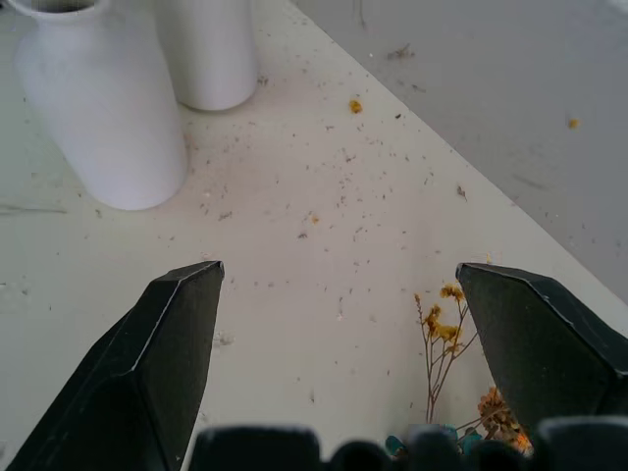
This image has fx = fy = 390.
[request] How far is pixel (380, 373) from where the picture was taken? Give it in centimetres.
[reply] around 25.5 centimetres
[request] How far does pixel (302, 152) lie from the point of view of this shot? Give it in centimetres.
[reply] around 33.4 centimetres
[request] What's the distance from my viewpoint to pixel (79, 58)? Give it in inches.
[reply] around 7.3 inches
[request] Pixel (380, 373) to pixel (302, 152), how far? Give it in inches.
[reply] around 7.4 inches
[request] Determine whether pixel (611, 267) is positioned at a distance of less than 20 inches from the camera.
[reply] yes
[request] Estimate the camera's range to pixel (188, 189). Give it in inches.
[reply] around 11.8 inches
